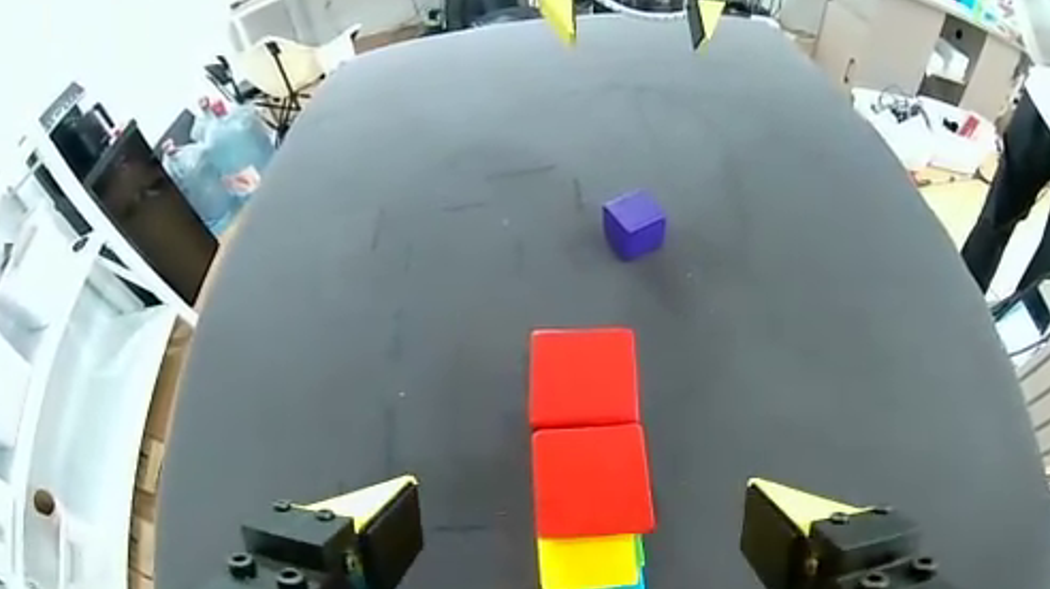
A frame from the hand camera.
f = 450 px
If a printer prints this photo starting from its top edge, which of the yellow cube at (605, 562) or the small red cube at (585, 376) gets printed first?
The small red cube.
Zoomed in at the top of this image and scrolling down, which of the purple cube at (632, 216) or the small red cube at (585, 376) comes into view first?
The purple cube.
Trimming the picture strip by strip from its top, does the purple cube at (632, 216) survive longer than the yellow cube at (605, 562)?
No.
